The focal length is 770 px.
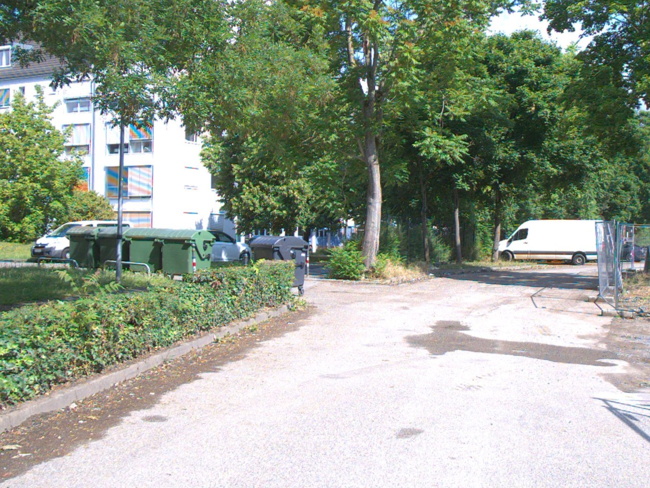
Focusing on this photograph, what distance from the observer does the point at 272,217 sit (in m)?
39.9

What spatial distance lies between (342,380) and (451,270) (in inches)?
983

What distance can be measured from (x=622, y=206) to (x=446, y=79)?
48249 millimetres

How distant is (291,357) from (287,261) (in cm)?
909

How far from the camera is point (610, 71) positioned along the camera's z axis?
27253 millimetres

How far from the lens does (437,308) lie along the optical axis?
18.7 m

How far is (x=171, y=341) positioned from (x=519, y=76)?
27893mm

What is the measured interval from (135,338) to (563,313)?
12257 millimetres

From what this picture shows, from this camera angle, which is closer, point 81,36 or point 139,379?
point 81,36

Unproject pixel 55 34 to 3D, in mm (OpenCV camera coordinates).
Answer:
(-2573, -1911, 7593)

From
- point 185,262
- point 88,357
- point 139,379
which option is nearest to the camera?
point 88,357

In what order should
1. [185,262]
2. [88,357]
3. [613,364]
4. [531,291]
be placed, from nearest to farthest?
[88,357], [613,364], [185,262], [531,291]

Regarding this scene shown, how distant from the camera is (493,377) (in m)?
9.50

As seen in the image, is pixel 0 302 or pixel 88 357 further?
pixel 0 302

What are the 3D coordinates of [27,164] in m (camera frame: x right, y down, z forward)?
(-16.13, -4.11, 43.16)

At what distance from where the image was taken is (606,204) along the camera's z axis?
6775cm

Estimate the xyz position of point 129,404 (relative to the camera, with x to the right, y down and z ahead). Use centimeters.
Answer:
(-178, 140, 724)

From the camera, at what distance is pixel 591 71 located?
83.7 ft

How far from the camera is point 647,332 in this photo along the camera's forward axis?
14.5 metres

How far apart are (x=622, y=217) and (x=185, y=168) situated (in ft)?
127

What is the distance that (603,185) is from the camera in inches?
2220

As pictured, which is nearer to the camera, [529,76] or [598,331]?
[598,331]

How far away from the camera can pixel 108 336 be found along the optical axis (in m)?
7.79
